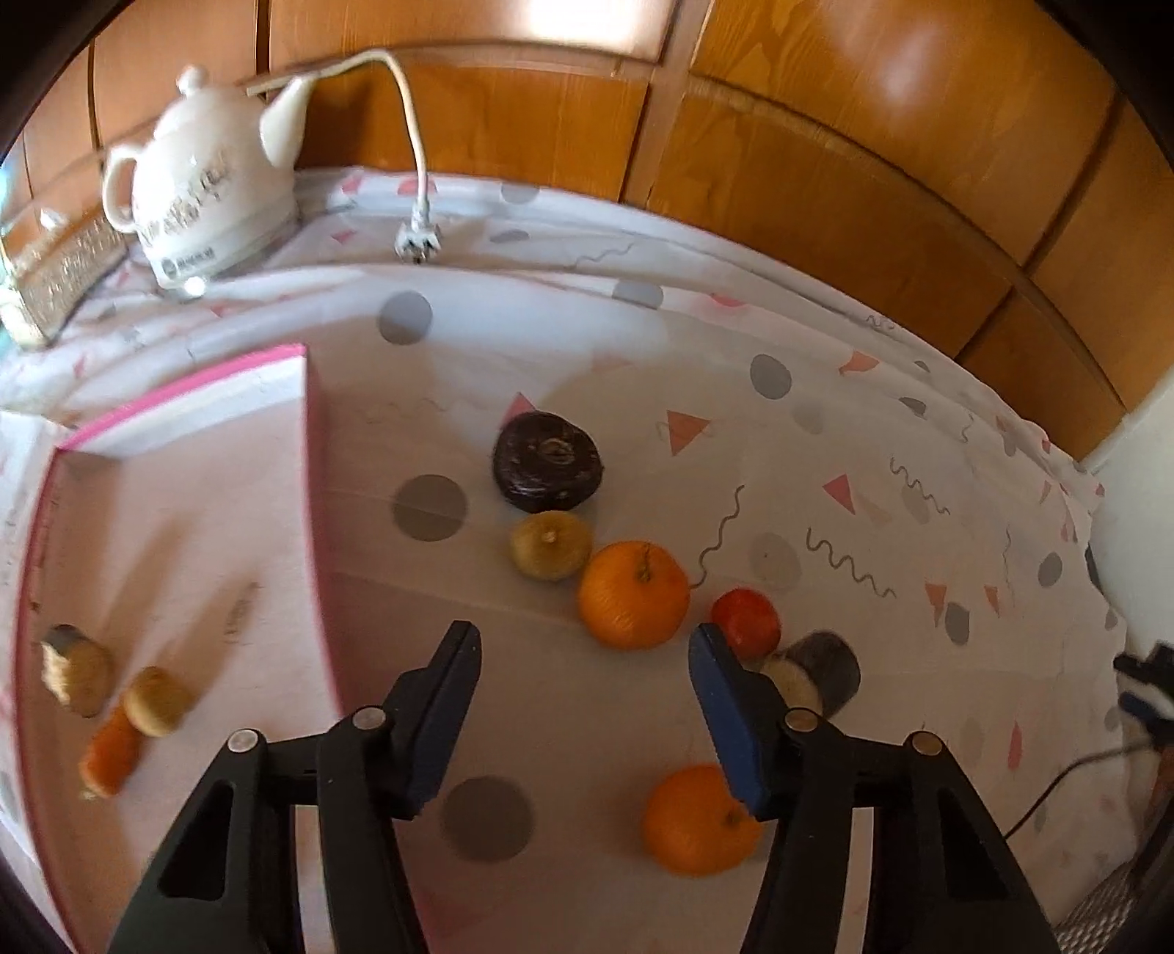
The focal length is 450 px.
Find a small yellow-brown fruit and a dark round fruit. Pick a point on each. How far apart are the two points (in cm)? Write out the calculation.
Small yellow-brown fruit: pixel (551, 545), depth: about 15.9 cm
Dark round fruit: pixel (547, 461), depth: about 17.6 cm
Difference in the image plane: about 3.2 cm
Depth difference = 17.6 - 15.9 = 1.7 cm
Straight-line distance = sqrt(difference in the image plane^2 + depth difference^2) = sqrt(3.2^2 + 1.7^2) = 3.6 cm
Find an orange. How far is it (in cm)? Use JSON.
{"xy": [633, 595], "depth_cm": 14.5}
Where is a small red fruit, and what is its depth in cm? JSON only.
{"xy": [745, 622], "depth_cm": 16.0}
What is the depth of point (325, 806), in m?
0.049
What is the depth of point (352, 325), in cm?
21.0
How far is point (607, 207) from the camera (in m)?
0.304
